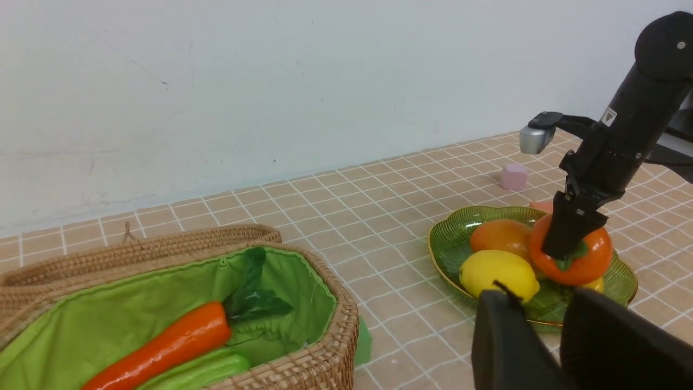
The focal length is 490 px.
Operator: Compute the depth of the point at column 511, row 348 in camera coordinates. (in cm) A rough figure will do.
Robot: 9 centimeters
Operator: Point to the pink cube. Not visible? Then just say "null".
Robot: column 512, row 176
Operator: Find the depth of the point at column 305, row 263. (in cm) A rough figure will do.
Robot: 44 centimeters
